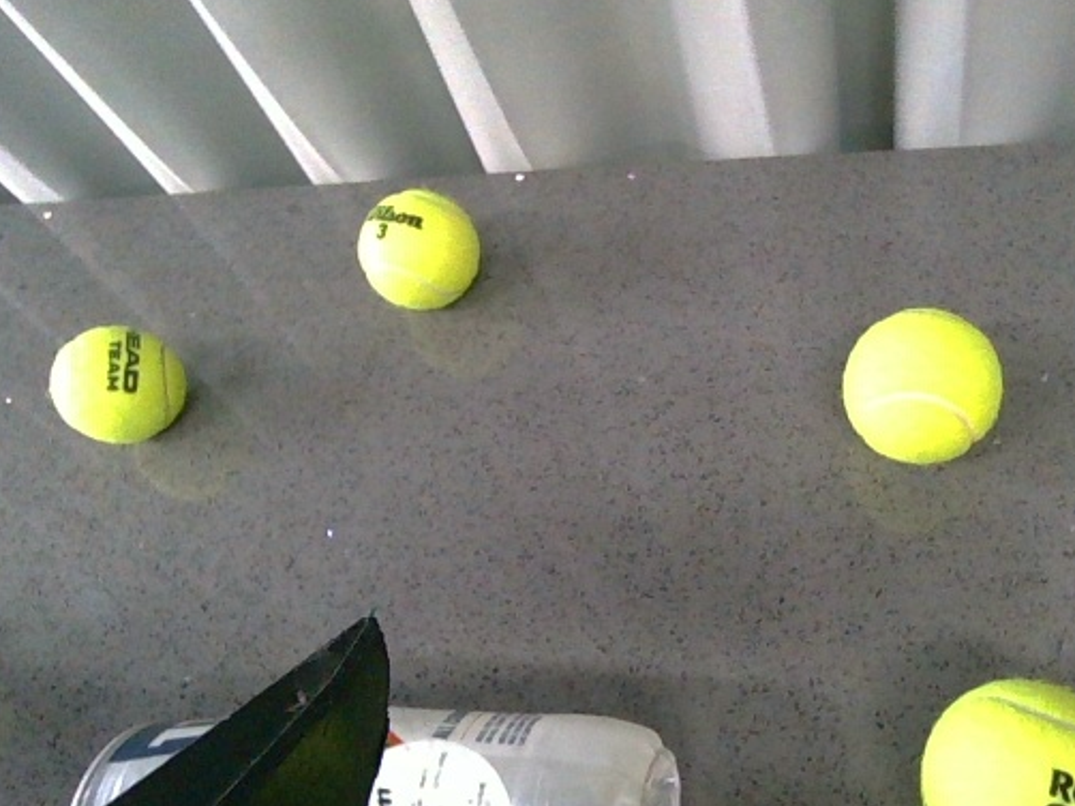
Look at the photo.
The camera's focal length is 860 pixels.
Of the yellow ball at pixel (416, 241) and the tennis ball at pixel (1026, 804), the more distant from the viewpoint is the yellow ball.
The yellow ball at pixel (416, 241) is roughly 6.7 centimeters across.
